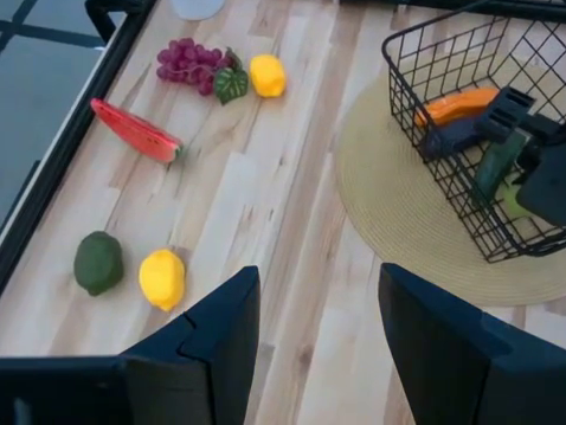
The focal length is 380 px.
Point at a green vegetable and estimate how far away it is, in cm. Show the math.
Position in the image: (98, 265)
Opposite edges: (78, 283), (118, 243)
Size in pixels = sqrt((118 - 78)^2 + (283 - 243)^2) = 57 px
Actual size ≈ 6.3 cm
Distance from the camera = focal length * actual size / size in pixels = 380 * 6.3 / 57 = 42.0 cm
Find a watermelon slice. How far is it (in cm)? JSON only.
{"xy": [152, 141], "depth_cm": 49.2}
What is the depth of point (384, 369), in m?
0.42
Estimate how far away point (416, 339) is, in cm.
8.1
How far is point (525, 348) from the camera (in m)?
0.06
